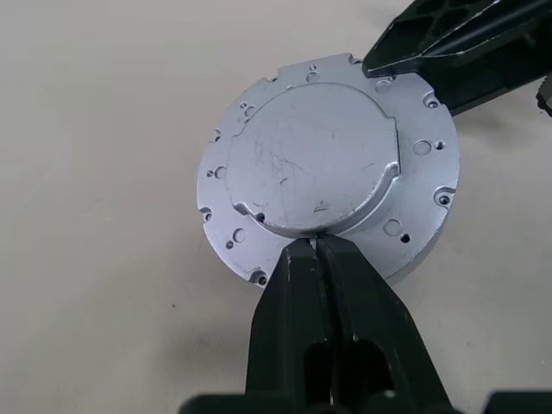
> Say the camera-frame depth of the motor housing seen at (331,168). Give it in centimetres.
10.5 centimetres
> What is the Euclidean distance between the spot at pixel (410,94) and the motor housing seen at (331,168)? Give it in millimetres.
36 millimetres
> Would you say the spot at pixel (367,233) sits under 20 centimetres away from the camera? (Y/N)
Y
